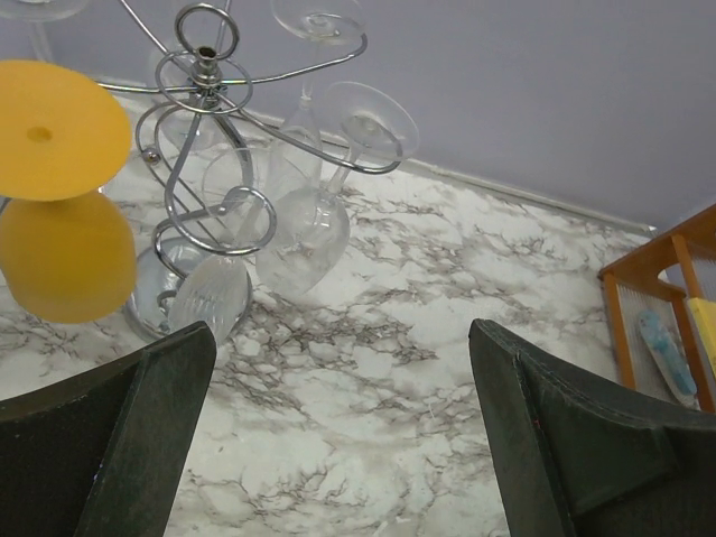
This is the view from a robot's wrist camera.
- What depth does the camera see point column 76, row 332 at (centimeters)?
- About 46.9 cm from the camera.
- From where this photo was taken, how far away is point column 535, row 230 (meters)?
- That's 0.806 m.
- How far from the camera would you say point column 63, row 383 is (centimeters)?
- About 9.2 cm.
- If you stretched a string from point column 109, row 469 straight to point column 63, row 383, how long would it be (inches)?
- That's roughly 0.8 in.
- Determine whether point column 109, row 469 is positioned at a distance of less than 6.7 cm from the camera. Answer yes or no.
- No.
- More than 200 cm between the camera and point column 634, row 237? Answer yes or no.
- No.
